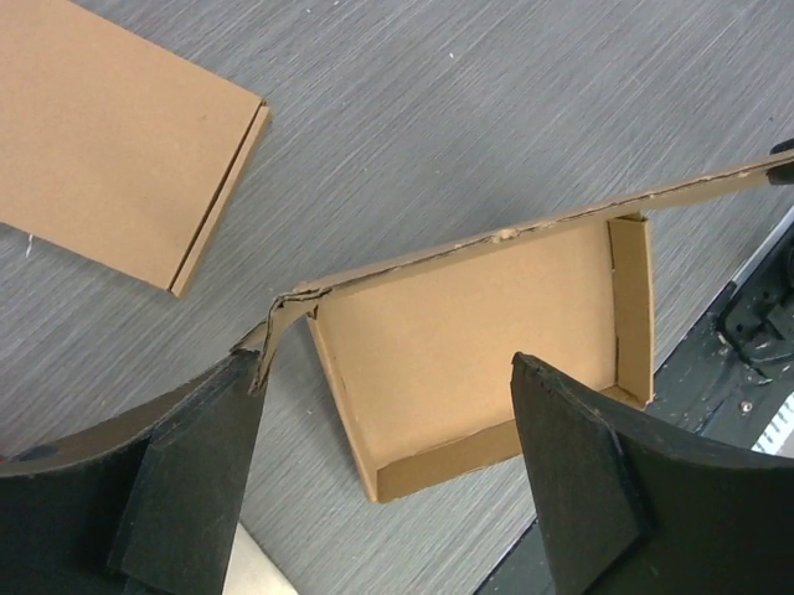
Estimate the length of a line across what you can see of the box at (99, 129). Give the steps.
Physical span ≈ 12.9 cm
Edge pixels: (46, 239), (144, 40)
Apparent span = √((144 − 46)² + (239 − 40)²) = 222 px
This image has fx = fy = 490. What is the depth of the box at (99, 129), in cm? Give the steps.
Distance = focal length × physical span ÷ apparent span = 490 × 12.9 ÷ 222 = 28.5 cm
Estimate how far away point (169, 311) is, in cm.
30.8
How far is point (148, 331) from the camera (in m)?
0.30
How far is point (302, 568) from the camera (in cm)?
31.6
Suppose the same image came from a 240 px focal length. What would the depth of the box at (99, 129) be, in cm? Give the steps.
Distance = focal length × physical span ÷ apparent span = 240 × 12.9 ÷ 222 = 13.9 cm
